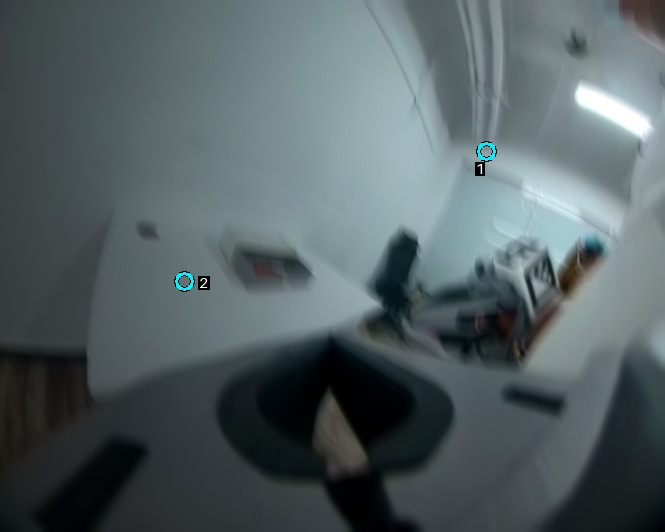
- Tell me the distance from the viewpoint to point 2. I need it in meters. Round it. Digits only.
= 0.4
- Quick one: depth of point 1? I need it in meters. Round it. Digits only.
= 1.9
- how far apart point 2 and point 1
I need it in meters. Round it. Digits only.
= 3.1
